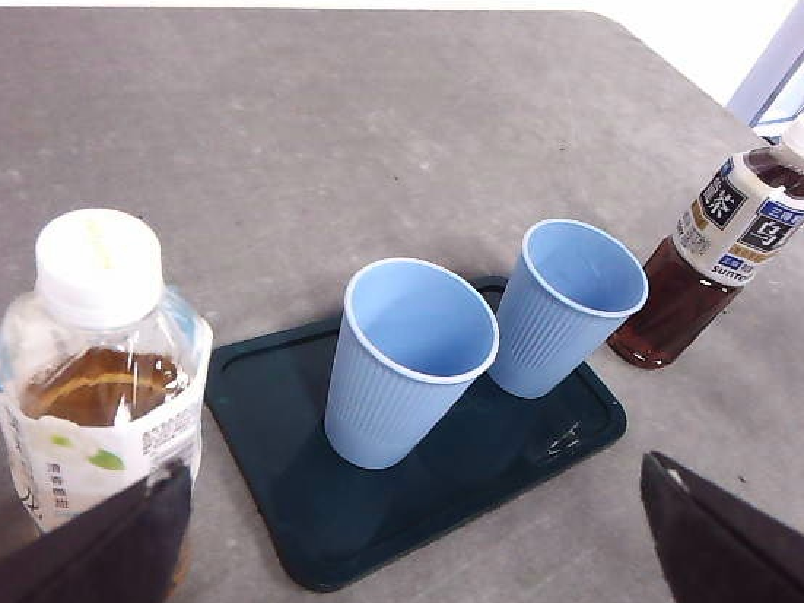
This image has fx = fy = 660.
Where does the pale bottle at x=98, y=380 sit laterally compared with the fingertips? A rough figure will do. -> I'd say 4 inches to the left.
if the hand moves 4 inches straight ahead, does it still fall short of the pale bottle at x=98, y=380
Return a boolean. -> False
